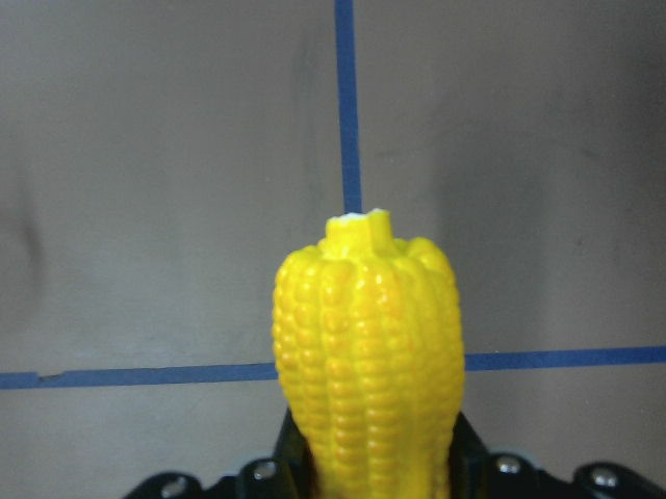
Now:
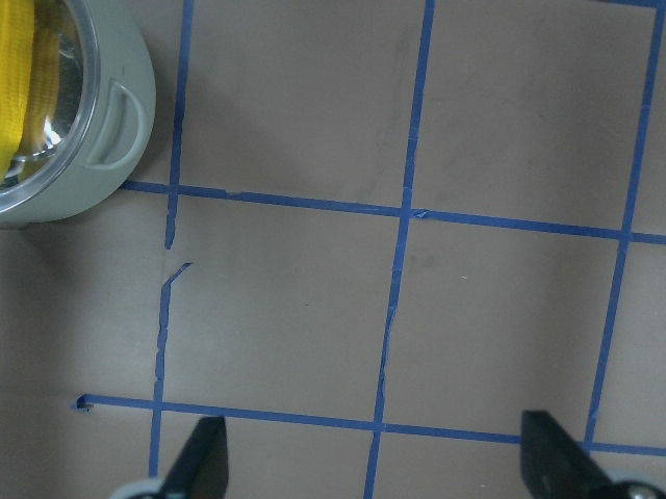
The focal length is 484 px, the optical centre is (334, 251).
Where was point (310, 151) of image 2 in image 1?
[157, 274]
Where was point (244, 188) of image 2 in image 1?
[49, 359]
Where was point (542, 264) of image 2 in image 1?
[631, 421]
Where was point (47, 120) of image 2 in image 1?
out of view
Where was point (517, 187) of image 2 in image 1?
[563, 285]
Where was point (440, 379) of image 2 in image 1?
out of view
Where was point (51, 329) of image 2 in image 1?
out of view
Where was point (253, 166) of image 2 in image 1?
[58, 318]
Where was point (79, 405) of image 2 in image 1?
out of view
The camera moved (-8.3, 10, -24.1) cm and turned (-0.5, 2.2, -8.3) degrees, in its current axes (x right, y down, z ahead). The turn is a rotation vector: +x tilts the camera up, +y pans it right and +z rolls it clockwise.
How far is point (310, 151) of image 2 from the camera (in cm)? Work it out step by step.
In image 1: (157, 274)
Lens distortion: small
Without the rotation = (157, 274) rotated by (0.5, -2.2, 8.3) degrees = (135, 243)
Disparity in x = 135 - 310 = -175 px
Pixels from centre = 135 - 334 = -199 px
Depth = (focal length * move right - pixels from centre * move ahead) / disparity = (484 * (-8.3) - (-199) * (-24.1)) / (-175) = (-4017.2 - 4795.9) / (-175) = -8813.1 / (-175) = 50.4 cm
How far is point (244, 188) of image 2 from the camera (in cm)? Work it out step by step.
In image 1: (49, 359)
Lens distortion: small
Without the rotation = (49, 359) rotated by (0.5, -2.2, 8.3) degrees = (11, 313)
Disparity in x = 11 - 244 = -233 px
Pixels from centre = 11 - 334 = -323 px
Depth = (focal length * move right - pixels from centre * move ahead) / disparity = (484 * (-8.3) - (-323) * (-24.1)) / (-233) = (-4017.2 - 7784.3) / (-233) = -11801.5 / (-233) = 50.7 cm
